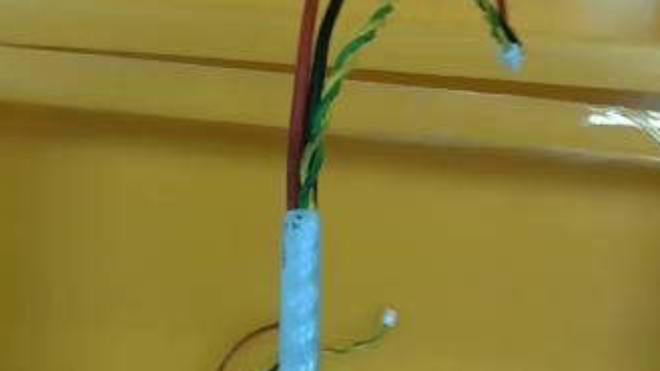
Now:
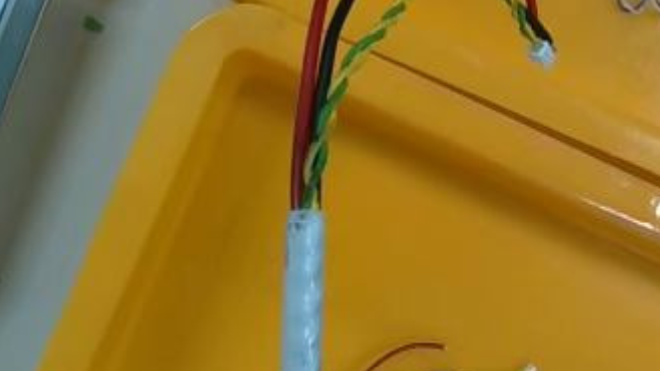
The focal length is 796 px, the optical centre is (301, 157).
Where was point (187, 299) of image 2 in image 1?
[1, 368]
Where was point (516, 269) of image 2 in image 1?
[336, 214]
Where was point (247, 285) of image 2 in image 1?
[59, 331]
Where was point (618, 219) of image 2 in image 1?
[379, 135]
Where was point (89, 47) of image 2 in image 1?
out of view
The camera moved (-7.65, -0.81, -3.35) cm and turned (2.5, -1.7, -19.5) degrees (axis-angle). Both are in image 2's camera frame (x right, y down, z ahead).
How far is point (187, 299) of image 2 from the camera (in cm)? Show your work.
Same point in image 1: (1, 368)
Lens distortion: small
Corrected for the turn = (1, 368) rotated by (-2.5, 1.7, 19.5) degrees = (-34, 294)
Shift in x = -34 − 187 = -221 px
Pixels from centre = -34 − 301 = -335 px
Depth = (focal length × move right − pixels from centre × move ahead) / shift = (796 × (-7.65) − (-335) × (-3.35)) / (-221) = (-6089.4 − 1122.25) / (-221) = -7211.65 / (-221) = 32.6 cm
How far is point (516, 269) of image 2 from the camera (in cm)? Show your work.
Same point in image 1: (336, 214)
Lens distortion: small
Corrected for the turn = (336, 214) rotated by (-2.5, 1.7, 19.5) degrees = (332, 261)
Shift in x = 332 − 516 = -184 px
Pixels from centre = 332 − 301 = 31 px
Depth = (focal length × move right − pixels from centre × move ahead) / shift = (796 × (-7.65) − 31 × (-3.35)) / (-184) = (-6089.4 − (-103.85)) / (-184) = -5985.55 / (-184) = 32.5 cm
